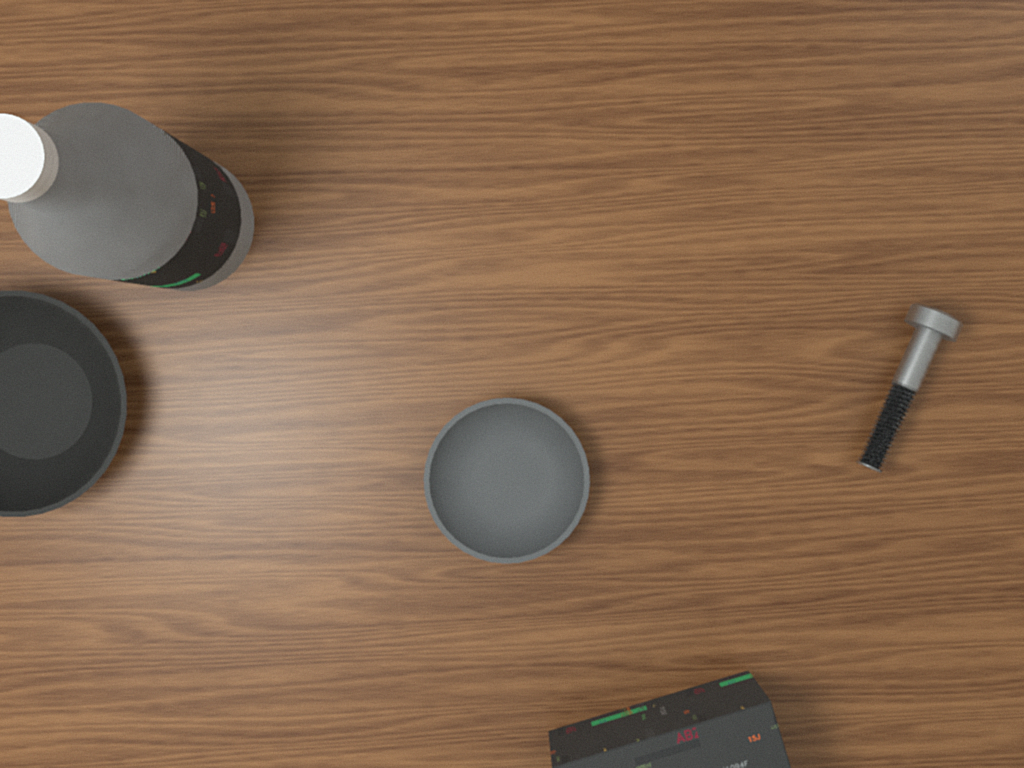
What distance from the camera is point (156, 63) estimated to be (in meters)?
0.823

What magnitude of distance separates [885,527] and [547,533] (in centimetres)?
19.3

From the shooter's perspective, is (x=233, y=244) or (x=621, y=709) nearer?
(x=233, y=244)

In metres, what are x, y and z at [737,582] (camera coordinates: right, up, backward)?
(0.128, -0.113, -0.832)

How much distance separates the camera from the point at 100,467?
792 millimetres

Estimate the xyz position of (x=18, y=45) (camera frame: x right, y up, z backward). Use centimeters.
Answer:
(-27.7, 19.0, -82.2)

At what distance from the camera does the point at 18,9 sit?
822 millimetres

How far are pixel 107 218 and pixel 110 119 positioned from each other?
0.047 m

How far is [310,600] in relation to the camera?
32.75 inches

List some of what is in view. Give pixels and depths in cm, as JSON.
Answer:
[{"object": "bottle", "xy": [122, 199], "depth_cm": 60.5}, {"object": "bowl", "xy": [506, 480], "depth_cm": 82.6}]

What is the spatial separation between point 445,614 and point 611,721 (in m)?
0.110

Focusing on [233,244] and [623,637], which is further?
[623,637]

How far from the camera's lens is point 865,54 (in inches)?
32.42

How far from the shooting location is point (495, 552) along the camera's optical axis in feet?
2.667

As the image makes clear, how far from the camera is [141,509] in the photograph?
830 mm

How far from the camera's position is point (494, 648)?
83.3 centimetres

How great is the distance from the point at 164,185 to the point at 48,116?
5.9 cm
